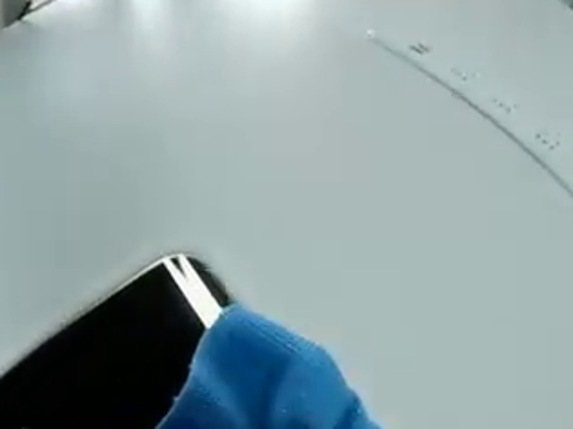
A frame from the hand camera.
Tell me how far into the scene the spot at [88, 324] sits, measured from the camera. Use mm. 145 millimeters
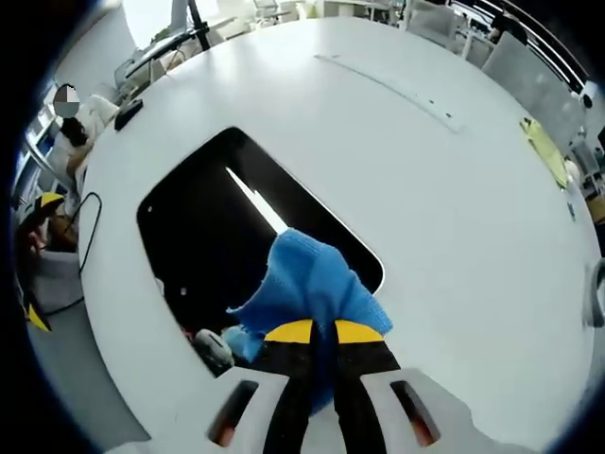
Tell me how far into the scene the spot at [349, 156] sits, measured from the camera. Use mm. 178 millimeters
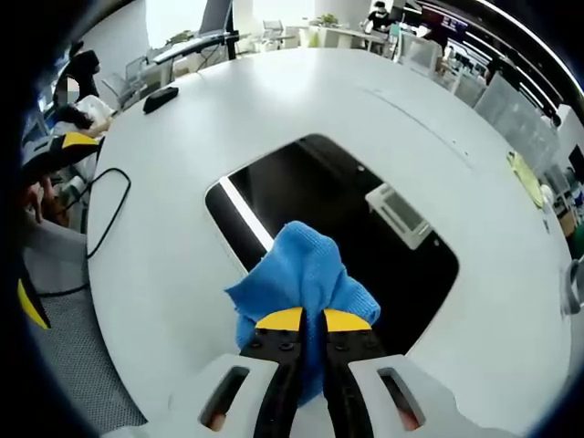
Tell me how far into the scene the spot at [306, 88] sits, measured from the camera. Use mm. 311 millimeters
